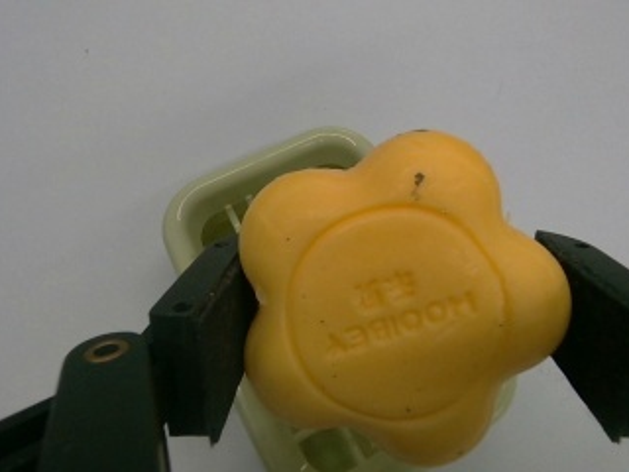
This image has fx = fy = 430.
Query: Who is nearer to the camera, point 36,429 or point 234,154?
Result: point 36,429
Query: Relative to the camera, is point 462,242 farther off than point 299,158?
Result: no
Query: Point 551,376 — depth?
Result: 158 mm
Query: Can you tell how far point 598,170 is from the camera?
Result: 193 mm
